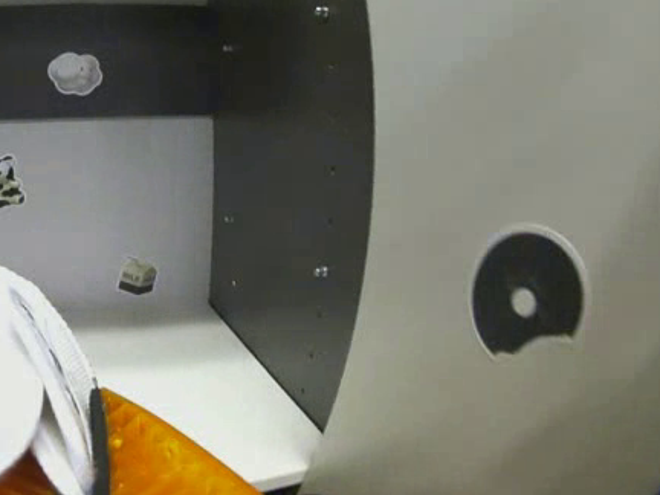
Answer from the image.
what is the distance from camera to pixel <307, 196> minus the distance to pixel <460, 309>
That's about 124 mm.

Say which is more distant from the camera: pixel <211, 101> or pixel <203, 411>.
Pixel <211, 101>, by depth.

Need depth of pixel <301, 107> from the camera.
302 mm from the camera.

